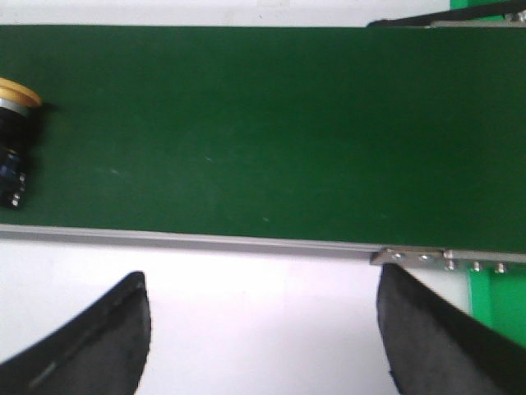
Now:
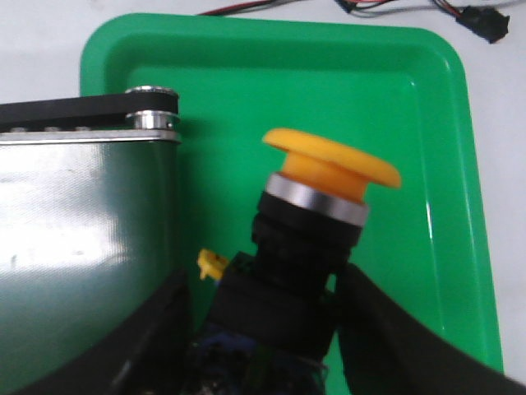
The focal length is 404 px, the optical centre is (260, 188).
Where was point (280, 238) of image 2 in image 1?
moved
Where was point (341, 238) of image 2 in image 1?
moved
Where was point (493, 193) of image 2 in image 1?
out of view
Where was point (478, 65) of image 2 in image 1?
out of view
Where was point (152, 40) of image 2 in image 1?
out of view
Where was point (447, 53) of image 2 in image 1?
out of view
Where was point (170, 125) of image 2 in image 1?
out of view
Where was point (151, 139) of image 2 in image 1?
out of view
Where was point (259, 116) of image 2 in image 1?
out of view
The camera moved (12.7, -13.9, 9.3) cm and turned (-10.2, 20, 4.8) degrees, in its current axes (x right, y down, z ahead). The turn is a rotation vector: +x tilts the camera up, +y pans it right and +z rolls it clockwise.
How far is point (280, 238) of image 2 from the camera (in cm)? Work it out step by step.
In image 1: it moved, so can't triangulate
Depth by eye ≈ 10.2 cm
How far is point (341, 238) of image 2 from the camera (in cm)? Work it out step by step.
In image 1: it moved, so can't triangulate
Depth by eye ≈ 10.3 cm
